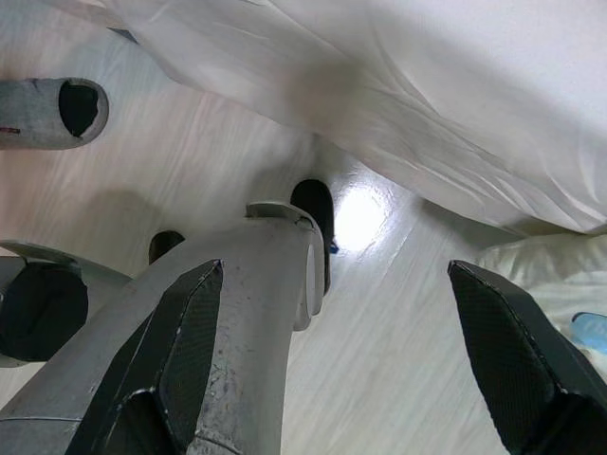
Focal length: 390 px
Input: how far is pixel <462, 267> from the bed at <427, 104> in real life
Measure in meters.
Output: Close to 0.116 m.
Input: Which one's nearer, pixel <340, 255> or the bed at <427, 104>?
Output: The bed at <427, 104>, I think.
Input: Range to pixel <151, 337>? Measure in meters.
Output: Looks like 0.077 m.
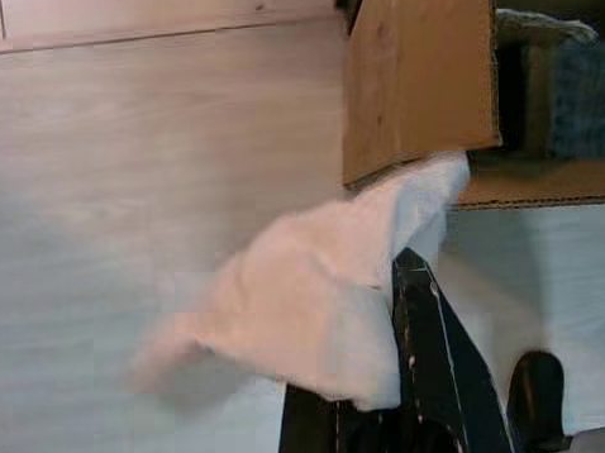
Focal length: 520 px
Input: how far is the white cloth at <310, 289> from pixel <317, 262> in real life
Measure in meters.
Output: Close to 0.006 m.
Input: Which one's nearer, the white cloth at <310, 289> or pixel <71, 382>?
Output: The white cloth at <310, 289>, I think.
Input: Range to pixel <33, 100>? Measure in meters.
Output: Looks like 0.640 m.
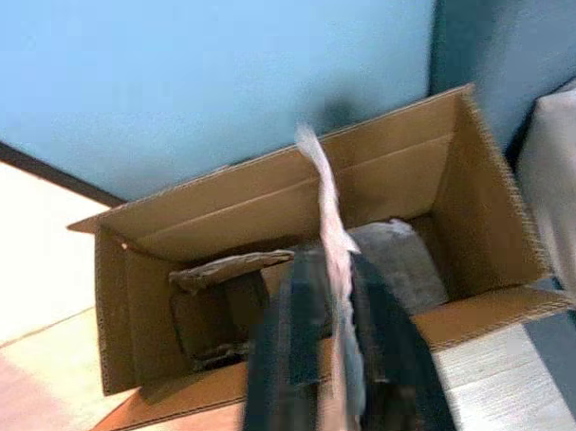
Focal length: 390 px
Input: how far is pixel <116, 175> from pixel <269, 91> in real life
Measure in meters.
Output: Close to 0.180 m.
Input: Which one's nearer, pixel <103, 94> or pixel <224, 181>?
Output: Pixel <103, 94>, I think.
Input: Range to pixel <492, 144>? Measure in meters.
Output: Looks like 0.303 m.
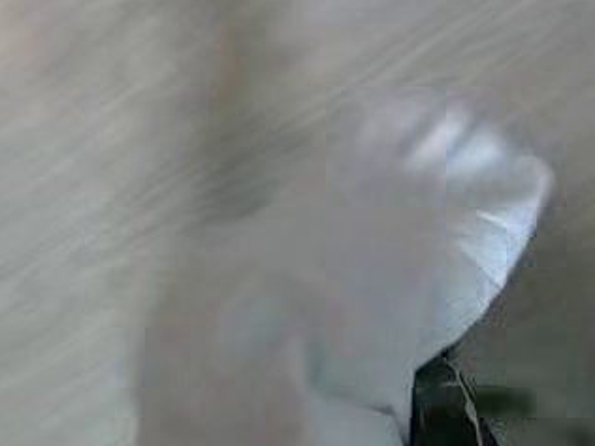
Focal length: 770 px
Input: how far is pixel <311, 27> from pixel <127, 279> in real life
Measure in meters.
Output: Close to 0.260 m.
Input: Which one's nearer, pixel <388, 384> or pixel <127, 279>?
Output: Pixel <388, 384>, I think.
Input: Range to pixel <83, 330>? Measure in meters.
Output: Looks like 0.652 m.
